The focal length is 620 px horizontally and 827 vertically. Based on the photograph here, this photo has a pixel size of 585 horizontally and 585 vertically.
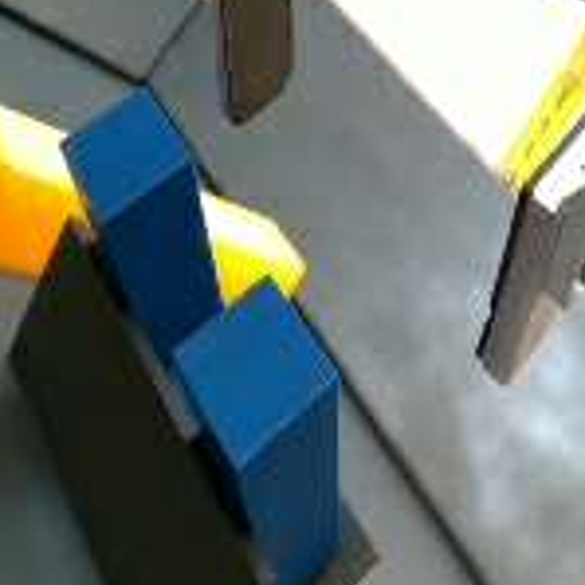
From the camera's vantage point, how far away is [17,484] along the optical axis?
0.647 feet

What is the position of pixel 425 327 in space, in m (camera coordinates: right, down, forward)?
(0.095, 0.019, 0.432)

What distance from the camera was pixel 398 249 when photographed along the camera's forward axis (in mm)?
464

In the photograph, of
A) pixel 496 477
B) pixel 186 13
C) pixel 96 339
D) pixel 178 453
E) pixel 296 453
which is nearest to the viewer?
pixel 296 453

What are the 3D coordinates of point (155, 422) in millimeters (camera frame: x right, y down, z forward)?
(-41, 29, 184)

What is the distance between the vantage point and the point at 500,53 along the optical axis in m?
0.66

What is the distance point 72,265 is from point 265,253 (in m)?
0.17

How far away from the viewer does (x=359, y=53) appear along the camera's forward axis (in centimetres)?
56.5

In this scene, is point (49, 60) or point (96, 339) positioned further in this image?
point (49, 60)

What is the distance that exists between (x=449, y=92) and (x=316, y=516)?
1.889 feet

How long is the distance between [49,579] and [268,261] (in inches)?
8.38

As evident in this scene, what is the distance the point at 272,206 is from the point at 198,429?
1.031ft

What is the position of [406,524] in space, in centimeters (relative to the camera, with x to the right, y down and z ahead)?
(6.6, 10.1, 34.9)

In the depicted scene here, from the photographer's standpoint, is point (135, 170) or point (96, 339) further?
point (96, 339)

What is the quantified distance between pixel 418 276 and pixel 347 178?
89mm

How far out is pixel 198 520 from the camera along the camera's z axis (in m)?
0.17

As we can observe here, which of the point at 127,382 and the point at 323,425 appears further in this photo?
the point at 127,382

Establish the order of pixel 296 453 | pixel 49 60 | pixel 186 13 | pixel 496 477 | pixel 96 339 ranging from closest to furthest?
pixel 296 453 → pixel 96 339 → pixel 496 477 → pixel 49 60 → pixel 186 13

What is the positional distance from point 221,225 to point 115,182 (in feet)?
0.54

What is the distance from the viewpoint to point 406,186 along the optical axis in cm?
49.2

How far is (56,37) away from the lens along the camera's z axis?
0.48 metres

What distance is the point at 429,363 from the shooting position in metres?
0.42

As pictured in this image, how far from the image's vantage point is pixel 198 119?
1.742 feet
